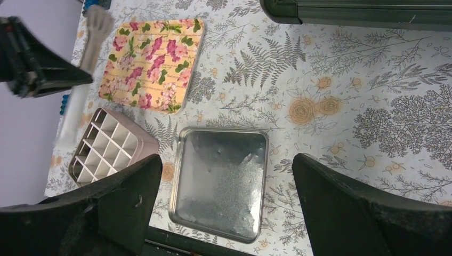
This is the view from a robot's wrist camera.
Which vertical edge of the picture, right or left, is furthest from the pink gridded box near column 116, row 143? Right
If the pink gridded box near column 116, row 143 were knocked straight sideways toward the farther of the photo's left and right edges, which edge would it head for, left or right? Right
